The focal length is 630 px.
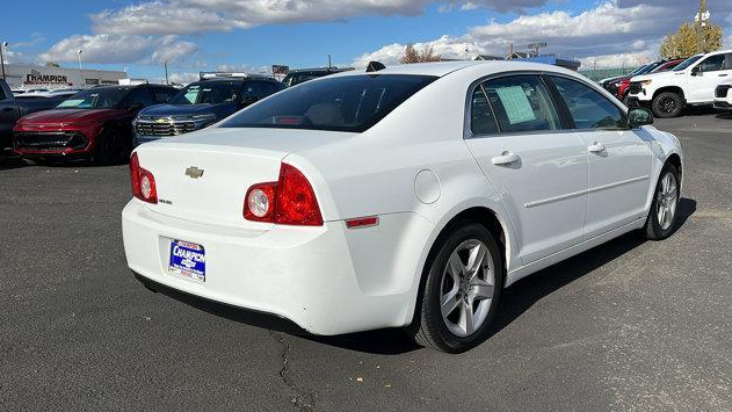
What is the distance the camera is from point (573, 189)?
13.6 ft

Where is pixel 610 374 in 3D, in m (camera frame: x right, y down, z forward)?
(1.24, 0.85, 3.22)

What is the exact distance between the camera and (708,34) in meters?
56.4

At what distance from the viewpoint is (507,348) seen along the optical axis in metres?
3.53

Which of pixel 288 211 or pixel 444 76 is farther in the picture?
pixel 444 76

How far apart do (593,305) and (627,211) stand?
1122 millimetres

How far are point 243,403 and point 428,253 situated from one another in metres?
1.14

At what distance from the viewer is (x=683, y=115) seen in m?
20.8

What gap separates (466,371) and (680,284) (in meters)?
2.15

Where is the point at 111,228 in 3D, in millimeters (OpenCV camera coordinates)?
(-2628, 228, 6551)

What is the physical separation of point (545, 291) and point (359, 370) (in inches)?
68.6

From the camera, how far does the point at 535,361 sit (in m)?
3.37

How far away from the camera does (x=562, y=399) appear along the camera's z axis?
2976mm

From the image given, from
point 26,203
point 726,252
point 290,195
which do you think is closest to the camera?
point 290,195

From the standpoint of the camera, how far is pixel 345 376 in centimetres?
324

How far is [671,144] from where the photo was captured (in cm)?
565

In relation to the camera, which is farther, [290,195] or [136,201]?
[136,201]

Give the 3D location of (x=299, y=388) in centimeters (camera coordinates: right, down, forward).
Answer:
(-33, 90, 312)

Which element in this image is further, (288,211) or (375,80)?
(375,80)

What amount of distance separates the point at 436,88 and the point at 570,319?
65.0 inches

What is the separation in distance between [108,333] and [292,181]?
1785 millimetres

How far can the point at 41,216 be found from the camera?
7.29 metres

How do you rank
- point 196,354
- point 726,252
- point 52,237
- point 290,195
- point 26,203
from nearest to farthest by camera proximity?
point 290,195 < point 196,354 < point 726,252 < point 52,237 < point 26,203
